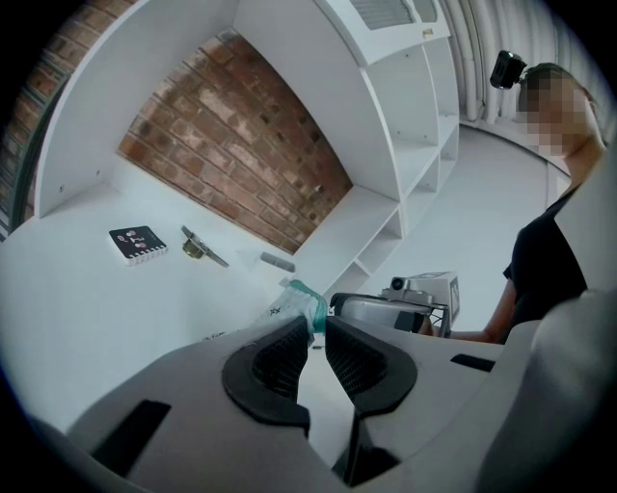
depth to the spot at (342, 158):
489 mm
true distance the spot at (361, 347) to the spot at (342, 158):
576 mm
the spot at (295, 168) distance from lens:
516 mm
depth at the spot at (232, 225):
430 mm
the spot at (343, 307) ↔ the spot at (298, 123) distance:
575 mm
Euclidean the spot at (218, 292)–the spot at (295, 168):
486 mm
